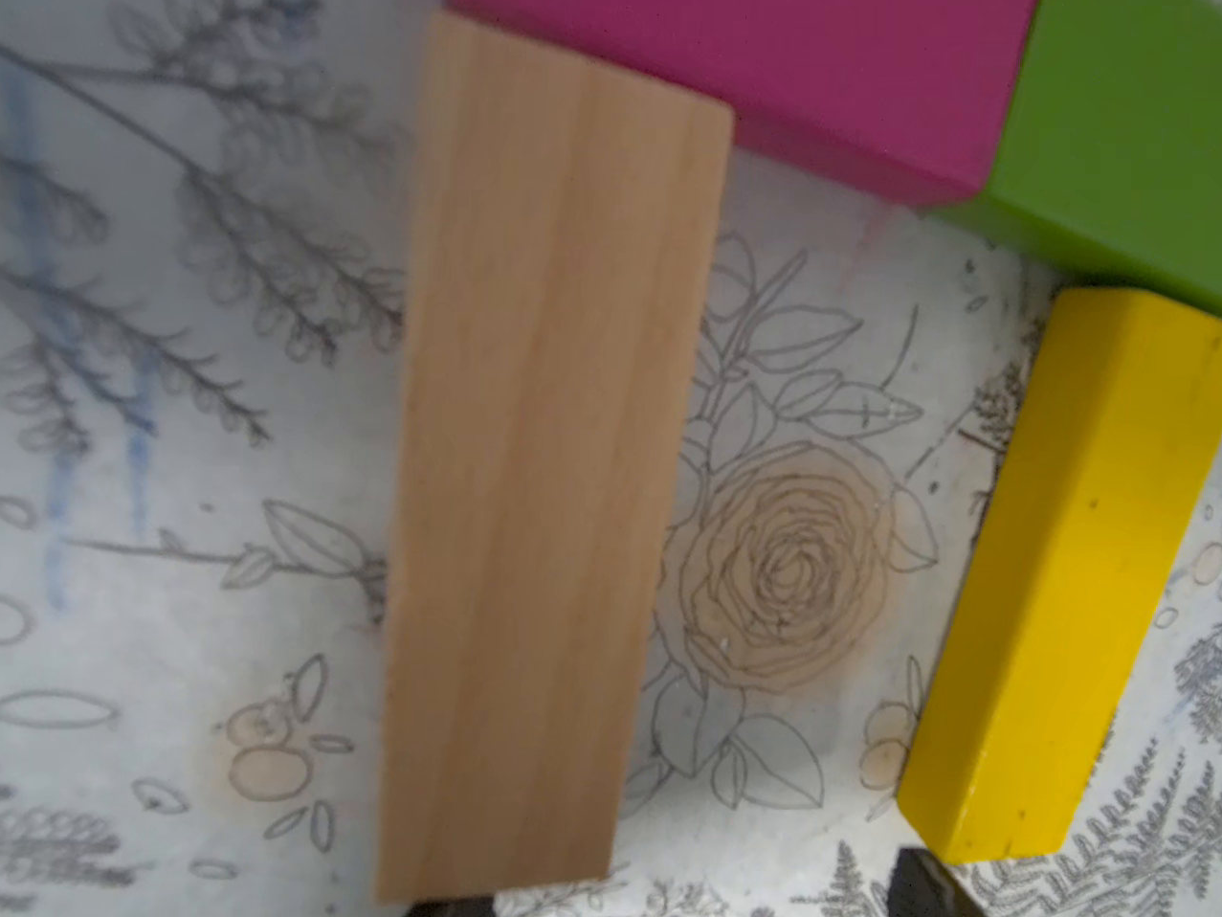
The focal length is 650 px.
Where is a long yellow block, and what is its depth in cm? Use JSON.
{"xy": [1139, 365], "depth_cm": 9.4}
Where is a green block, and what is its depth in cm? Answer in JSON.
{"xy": [1171, 145], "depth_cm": 8.5}
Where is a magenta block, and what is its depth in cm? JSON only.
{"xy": [858, 46], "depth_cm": 6.8}
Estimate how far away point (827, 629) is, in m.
0.106
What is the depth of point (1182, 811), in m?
0.160
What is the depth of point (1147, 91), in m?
0.082
